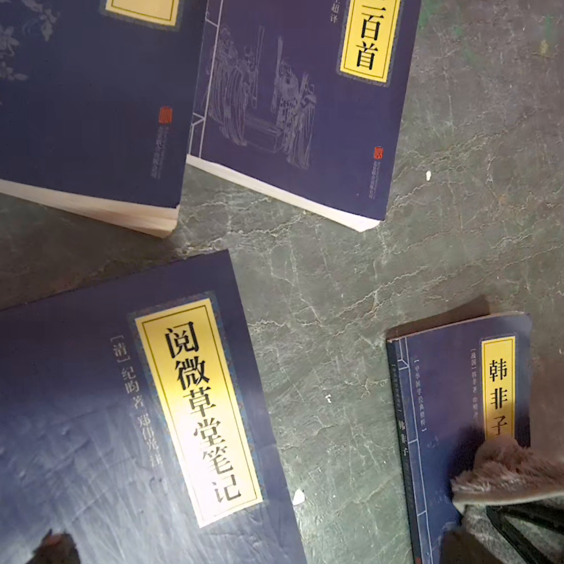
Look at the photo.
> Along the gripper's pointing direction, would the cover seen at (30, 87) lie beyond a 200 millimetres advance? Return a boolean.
false
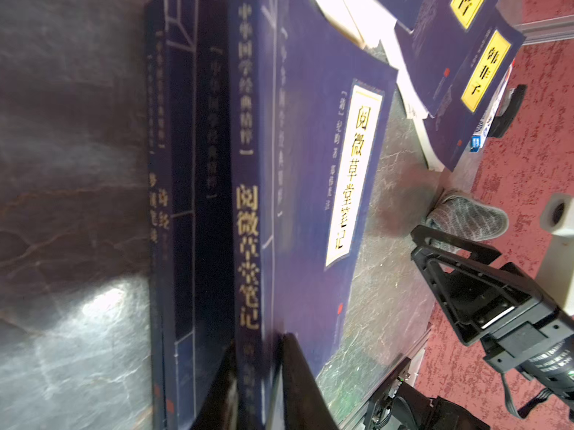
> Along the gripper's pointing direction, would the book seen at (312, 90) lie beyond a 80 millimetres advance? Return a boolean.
false
